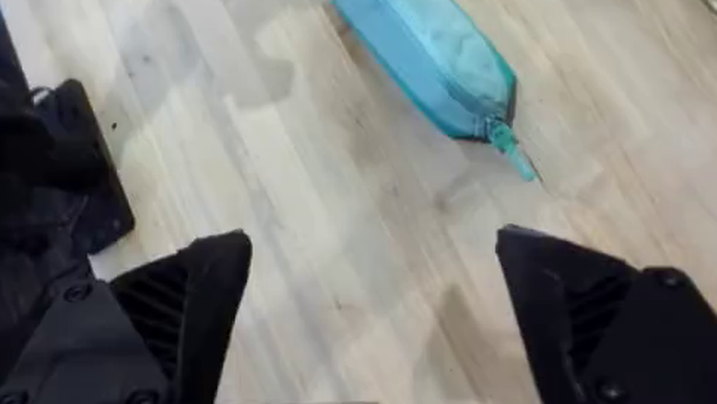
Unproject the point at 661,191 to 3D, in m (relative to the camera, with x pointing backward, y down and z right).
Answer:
(-0.418, -0.008, 0.237)

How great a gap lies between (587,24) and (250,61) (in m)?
0.325

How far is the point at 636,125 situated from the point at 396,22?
209 millimetres

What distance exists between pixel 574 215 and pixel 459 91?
0.459 ft

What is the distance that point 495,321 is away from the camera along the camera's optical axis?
0.447 m

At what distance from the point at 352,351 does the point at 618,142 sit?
0.943 ft

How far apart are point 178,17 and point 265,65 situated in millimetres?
132

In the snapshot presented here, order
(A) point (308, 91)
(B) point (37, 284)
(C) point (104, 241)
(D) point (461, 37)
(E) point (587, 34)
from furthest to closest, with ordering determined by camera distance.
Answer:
(B) point (37, 284) > (C) point (104, 241) > (A) point (308, 91) > (E) point (587, 34) > (D) point (461, 37)

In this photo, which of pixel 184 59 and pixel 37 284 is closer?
pixel 184 59

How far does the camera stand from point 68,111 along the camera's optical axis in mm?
622

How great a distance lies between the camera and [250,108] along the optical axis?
55.6cm

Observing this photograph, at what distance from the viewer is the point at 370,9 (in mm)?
441

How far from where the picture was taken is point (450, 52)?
0.405 m

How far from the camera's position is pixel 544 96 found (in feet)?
1.503

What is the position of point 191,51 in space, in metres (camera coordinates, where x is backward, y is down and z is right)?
(-0.592, -0.164, -0.181)

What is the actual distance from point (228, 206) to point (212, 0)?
229 mm

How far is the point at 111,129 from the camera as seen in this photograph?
61.3 cm

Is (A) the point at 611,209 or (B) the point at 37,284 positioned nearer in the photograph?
(A) the point at 611,209

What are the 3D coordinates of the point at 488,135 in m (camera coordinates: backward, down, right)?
(-0.442, -0.055, 0.107)

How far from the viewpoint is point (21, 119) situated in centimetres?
46.7

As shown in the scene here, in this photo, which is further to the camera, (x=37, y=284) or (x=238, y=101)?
(x=37, y=284)

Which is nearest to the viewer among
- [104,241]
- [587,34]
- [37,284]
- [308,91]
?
[587,34]

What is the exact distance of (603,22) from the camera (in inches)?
17.70
